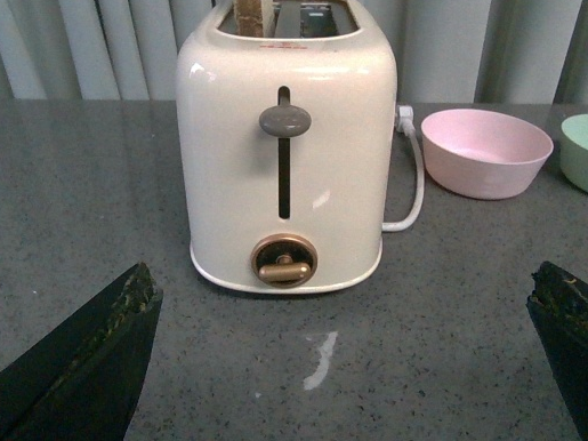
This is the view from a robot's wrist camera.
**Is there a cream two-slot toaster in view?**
yes

